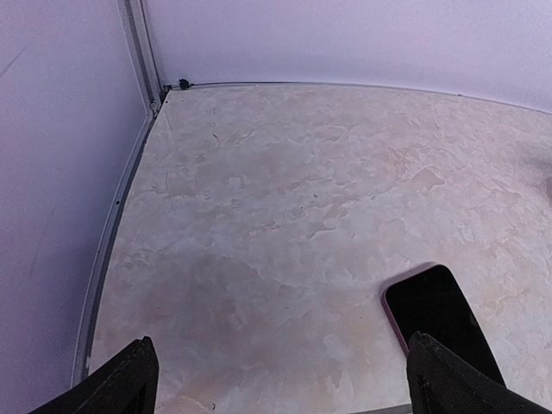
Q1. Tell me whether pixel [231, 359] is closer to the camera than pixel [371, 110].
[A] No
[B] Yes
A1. B

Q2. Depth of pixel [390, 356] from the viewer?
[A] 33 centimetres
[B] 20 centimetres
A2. B

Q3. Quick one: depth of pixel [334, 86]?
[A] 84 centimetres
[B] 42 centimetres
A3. B

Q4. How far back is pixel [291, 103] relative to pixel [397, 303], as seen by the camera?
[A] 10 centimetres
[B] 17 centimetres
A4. B

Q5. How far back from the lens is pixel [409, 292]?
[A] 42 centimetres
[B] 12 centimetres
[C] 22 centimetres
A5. C

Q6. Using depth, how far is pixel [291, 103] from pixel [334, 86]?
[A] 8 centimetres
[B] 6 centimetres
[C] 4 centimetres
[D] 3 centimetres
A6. A

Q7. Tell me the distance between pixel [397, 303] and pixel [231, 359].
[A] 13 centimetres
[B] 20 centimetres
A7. A

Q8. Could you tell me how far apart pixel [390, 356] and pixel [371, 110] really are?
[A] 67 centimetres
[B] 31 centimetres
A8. B

